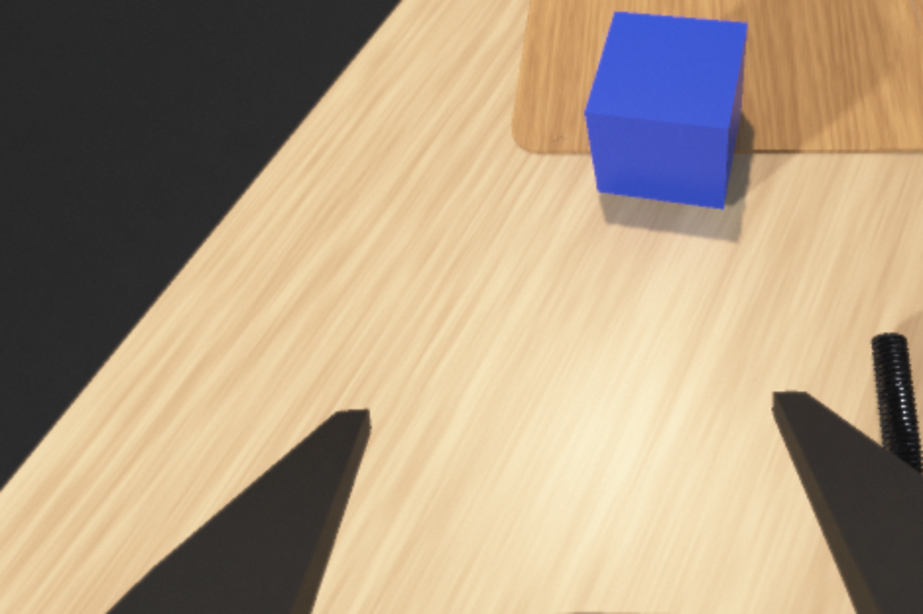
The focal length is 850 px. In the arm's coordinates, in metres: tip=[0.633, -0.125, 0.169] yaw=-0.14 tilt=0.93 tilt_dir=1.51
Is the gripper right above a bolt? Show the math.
Bolt: pixel (896, 398)
Where the gripper would land, going straight down: (620, 557)
Gap right in the picture ≈ 0.077 m
Gap up in the picture ≈ 0.033 m
Picture right, in the arm's axes = (cos(yaw), sin(yaw)) = (cos(-0.14), sin(-0.14)) = (0.990, -0.140)
Picture up, in the arm's axes = (-sin(yaw), cos(yaw)) = (0.140, 0.990)
Move = gap right * picture right + gap up * picture up = 0.077 * (0.990, -0.140) + 0.033 * (0.140, 0.990) = (0.081, 0.022) m
Target = tip + move = (0.633, -0.125) + (0.081, 0.022) = (0.714, -0.103) m
Length of the move = sqrt(0.081^2 + 0.022^2) = 0.084 m
Lined up (within 0.02 m)? 0.084 >= 0.02, so no
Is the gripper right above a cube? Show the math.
Cube: pixel (668, 107)
Where the gripper would land, going straight down: (620, 557)
Gap right in the picture ≈ 0.025 m
Gap up in the picture ≈ 0.114 m
Picture right, in the arm's axes = (cos(yaw), sin(yaw)) = (cos(-0.14), sin(-0.14)) = (0.990, -0.140)
Picture up, in the arm's axes = (-sin(yaw), cos(yaw)) = (0.140, 0.990)
Move = gap right * picture right + gap up * picture up = 0.025 * (0.990, -0.140) + 0.114 * (0.140, 0.990) = (0.041, 0.109) m
Target = tip + move = (0.633, -0.125) + (0.041, 0.109) = (0.674, -0.016) m
Length of the move = sqrt(0.041^2 + 0.109^2) = 0.116 m
Lined up (within 0.02 m)? 0.116 >= 0.02, so no
